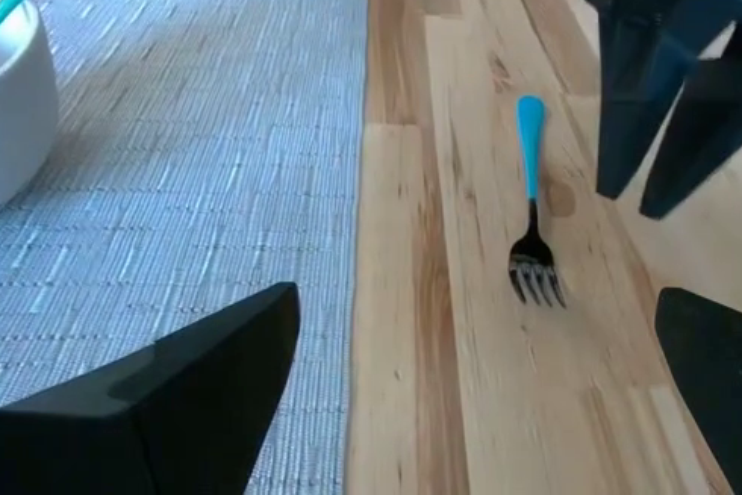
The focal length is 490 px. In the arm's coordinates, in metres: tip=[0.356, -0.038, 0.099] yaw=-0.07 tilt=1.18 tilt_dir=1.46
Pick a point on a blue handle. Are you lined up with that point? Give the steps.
Blue handle: pixel (529, 103)
Going straight down, the gripper lands at: (448, 474)
Offset right in the picture ~ 0.052 m
Offset up in the picture ~ 0.229 m
Picture right, in the arm's axes = (cos(yaw), sin(yaw)) = (cos(-0.07), sin(-0.07)) = (0.998, -0.070)
Picture up, in the arm's axes = (-sin(yaw), cos(yaw)) = (0.070, 0.998)
Move = offset right * picture right + offset up * picture up = 0.052 * (0.998, -0.070) + 0.229 * (0.070, 0.998) = (0.068, 0.225) m
Goal = tip + move = (0.356, -0.038) + (0.068, 0.225) = (0.424, 0.187) m
Distance to move = sqrt(0.068**2 + 0.225**2) = 0.235 m
Lined up (within 0.02 m)? 0.235 >= 0.02, so no
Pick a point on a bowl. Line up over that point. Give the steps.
Bowl: pixel (8, 108)
Going straight down, the gripper lands at: (448, 474)
Offset right in the picture ~ -0.176 m
Offset up in the picture ~ 0.100 m
Picture right, in the arm's axes = (cos(yaw), sin(yaw)) = (cos(-0.07), sin(-0.07)) = (0.998, -0.070)
Picture up, in the arm's axes = (-sin(yaw), cos(yaw)) = (0.070, 0.998)
Move = offset right * picture right + offset up * picture up = -0.176 * (0.998, -0.070) + 0.100 * (0.070, 0.998) = (-0.169, 0.112) m
Goal = tip + move = (0.356, -0.038) + (-0.169, 0.112) = (0.187, 0.074) m
Distance to move = sqrt((-0.169)**2 + 0.112**2) = 0.203 m
Already lined up (within 0.02 m)? 0.203 >= 0.02, so no
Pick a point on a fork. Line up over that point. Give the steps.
Fork: pixel (529, 259)
Going straight down, the gripper lands at: (448, 474)
Offset right in the picture ~ 0.038 m
Offset up in the picture ~ 0.097 m
Picture right, in the arm's axes = (cos(yaw), sin(yaw)) = (cos(-0.07), sin(-0.07)) = (0.998, -0.070)
Picture up, in the arm's axes = (-sin(yaw), cos(yaw)) = (0.070, 0.998)
Move = offset right * picture right + offset up * picture up = 0.038 * (0.998, -0.070) + 0.097 * (0.070, 0.998) = (0.045, 0.094) m
Goal = tip + move = (0.356, -0.038) + (0.045, 0.094) = (0.401, 0.056) m
Distance to move = sqrt(0.045**2 + 0.094**2) = 0.104 m
Already lined up (within 0.02 m)? 0.104 >= 0.02, so no
